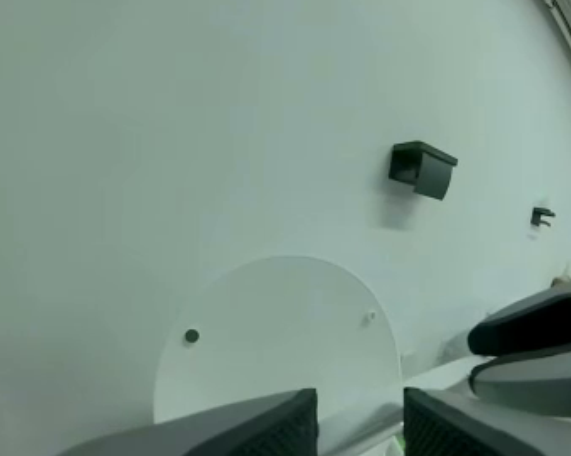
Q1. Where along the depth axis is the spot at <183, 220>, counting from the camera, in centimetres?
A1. About 54.3 cm

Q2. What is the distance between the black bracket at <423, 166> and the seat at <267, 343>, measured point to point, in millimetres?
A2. About 556 mm

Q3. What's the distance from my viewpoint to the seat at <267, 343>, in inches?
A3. About 12.4 in

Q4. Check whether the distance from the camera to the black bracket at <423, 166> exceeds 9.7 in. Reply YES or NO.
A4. YES

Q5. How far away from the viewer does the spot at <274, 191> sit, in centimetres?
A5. About 59.2 cm

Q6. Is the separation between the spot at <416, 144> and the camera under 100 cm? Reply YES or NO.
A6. YES

